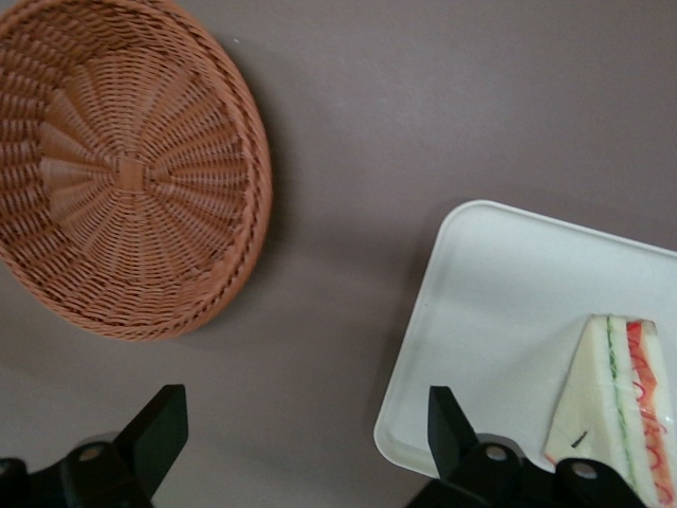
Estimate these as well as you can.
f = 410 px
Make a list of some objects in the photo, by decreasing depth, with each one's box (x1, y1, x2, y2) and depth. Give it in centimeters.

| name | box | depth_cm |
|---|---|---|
| brown wicker basket | [0, 0, 272, 340] | 37.9 |
| white plastic tray | [374, 201, 677, 476] | 35.3 |
| sandwich | [545, 315, 677, 508] | 29.9 |

